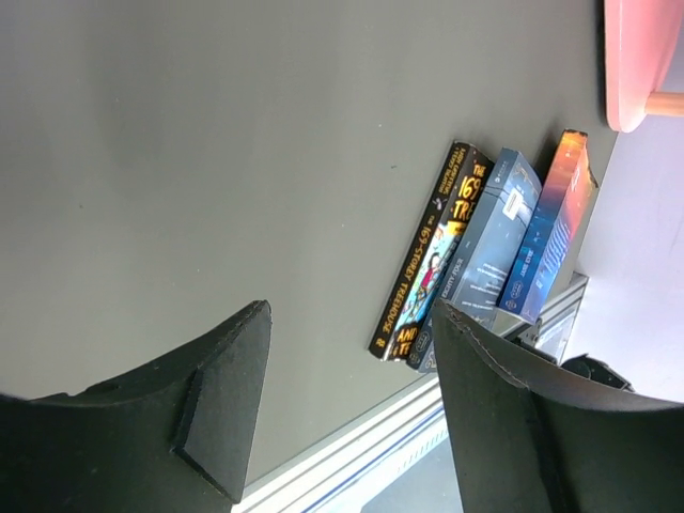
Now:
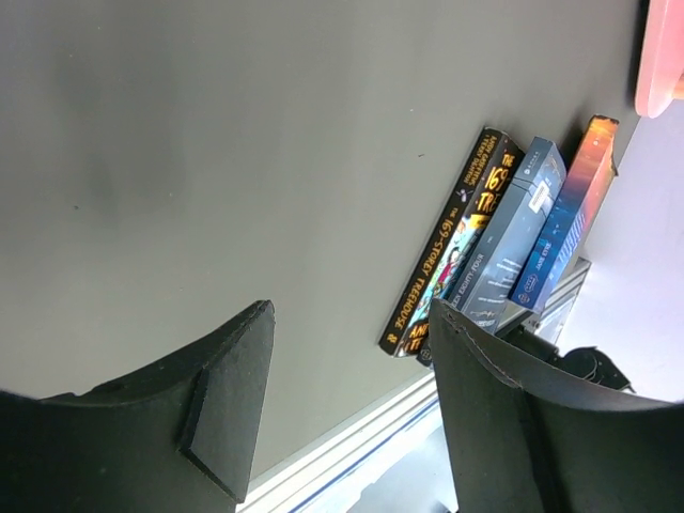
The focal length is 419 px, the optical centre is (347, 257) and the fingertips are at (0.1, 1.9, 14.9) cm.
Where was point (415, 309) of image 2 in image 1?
[400, 313]
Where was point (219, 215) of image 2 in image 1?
[207, 219]
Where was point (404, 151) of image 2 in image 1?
[380, 162]
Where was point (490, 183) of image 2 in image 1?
[463, 191]
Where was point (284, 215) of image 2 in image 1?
[268, 220]
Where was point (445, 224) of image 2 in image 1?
[423, 232]
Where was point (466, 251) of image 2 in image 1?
[447, 257]
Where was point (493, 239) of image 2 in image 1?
[470, 244]
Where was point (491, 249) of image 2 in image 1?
[469, 253]
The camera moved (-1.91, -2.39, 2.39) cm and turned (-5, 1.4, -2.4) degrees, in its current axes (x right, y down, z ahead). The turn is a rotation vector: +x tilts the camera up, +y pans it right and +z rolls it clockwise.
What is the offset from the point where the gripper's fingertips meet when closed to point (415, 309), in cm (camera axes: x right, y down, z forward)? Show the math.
In image 1: (400, 313)
Lens distortion: small
With the camera's turn undone = (400, 313) rotated by (5, -1.4, 2.4) degrees = (388, 278)
Shift in y = 278 - 309 = -31 px
Pixels from centre = 278 - 257 = 21 px
Depth = (focal length × move down - pixels from centre × move ahead) / shift = (419 × (-2.39) - 21 × 2.39) / (-31) = (-1001.41 - 50.19) / (-31) = -1051.6 / (-31) = 33.9 cm
Right of the camera = (x - centre x) × depth / focal length = (415 - 347) × 33.9 / 419 = 5.5 cm
Down from the camera = (y - centre y) × depth / focal length = (309 - 257) × 33.9 / 419 = 4.2 cm
From the fingertips = (right, down, depth) - fingertips = (5.5, 4.2, 33.9) - (0.1, 1.9, 14.9) = (5.4, 2.3, 19.0) cm
Between the fingers? no
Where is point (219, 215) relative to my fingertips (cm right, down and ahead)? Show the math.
In image 1: (207, 219)
Lens distortion: small
With the camera's turn undone = (207, 219) rotated by (5, -1.4, 2.4) degrees = (196, 175)
Shift in y = 175 - 215 = -40 px
Pixels from centre = 175 - 257 = -82 px
Depth = (focal length × move down - pixels from centre × move ahead) / shift = (419 × (-2.39) - (-82) × 2.39) / (-40) = (-1001.41 - (-195.98)) / (-40) = -805.43 / (-40) = 20.1 cm
Right of the camera = (x - centre x) × depth / focal length = (219 - 347) × 20.1 / 419 = -6.1 cm
Down from the camera = (y - centre y) × depth / focal length = (215 - 257) × 20.1 / 419 = -2.0 cm
From the fingertips = (right, down, depth) - fingertips = (-6.1, -2.0, 20.1) - (0.1, 1.9, 14.9) = (-6.2, -3.9, 5.2) cm
Between the fingers? no
